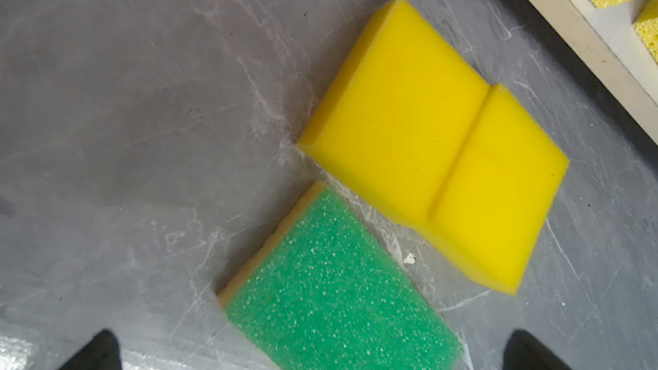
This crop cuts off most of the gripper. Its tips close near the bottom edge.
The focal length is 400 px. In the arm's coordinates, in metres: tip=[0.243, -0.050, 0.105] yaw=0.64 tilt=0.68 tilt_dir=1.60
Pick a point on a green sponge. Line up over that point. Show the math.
Green sponge: pixel (322, 301)
Going straight down, the gripper lands at: (221, 263)
Offset right in the picture: about 0.041 m
Offset up in the picture: about -0.015 m
Picture right, in the arm's axes = (cos(yaw), sin(yaw)) = (cos(0.64), sin(0.64)) = (0.802, 0.597)
Picture up, in the arm's axes = (-sin(yaw), cos(yaw)) = (-0.597, 0.802)
Move = offset right * picture right + offset up * picture up = 0.041 * (0.802, 0.597) + (-0.015) * (-0.597, 0.802) = (0.042, 0.012) m
Target = tip + move = (0.243, -0.050) + (0.042, 0.012) = (0.285, -0.038) m
Length of the move = sqrt(0.042^2 + 0.012^2) = 0.044 m
Lined up already (within 0.02 m)? 0.044 >= 0.02, so no
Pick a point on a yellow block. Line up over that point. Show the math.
Yellow block: pixel (436, 146)
Going straight down, the gripper lands at: (221, 263)
Offset right in the picture: about 0.102 m
Offset up in the picture: about 0.050 m
Picture right, in the arm's axes = (cos(yaw), sin(yaw)) = (cos(0.64), sin(0.64)) = (0.802, 0.597)
Picture up, in the arm's axes = (-sin(yaw), cos(yaw)) = (-0.597, 0.802)
Move = offset right * picture right + offset up * picture up = 0.102 * (0.802, 0.597) + 0.050 * (-0.597, 0.802) = (0.052, 0.101) m
Target = tip + move = (0.243, -0.050) + (0.052, 0.101) = (0.295, 0.051) m
Length of the move = sqrt(0.052^2 + 0.101^2) = 0.114 m
Lined up already (within 0.02 m)? 0.114 >= 0.02, so no
